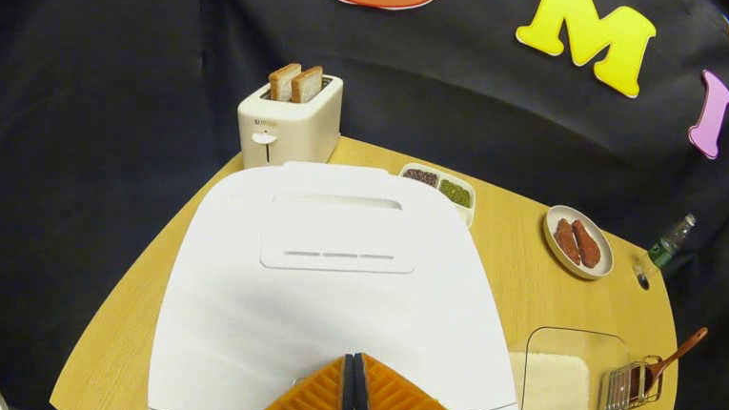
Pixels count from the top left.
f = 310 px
From the lens, the white rice cooker at pixel (327, 282) is about one hundred sixty-eight millimetres away.
The camera sees the spot at (143, 281) at a depth of two hundred eighty-two millimetres.
The camera sees the spot at (358, 256) at a depth of one hundred eighty-six millimetres.
When the spot at (500, 69) and the spot at (272, 287) are compared by distance to the camera, the closer is the spot at (272, 287).
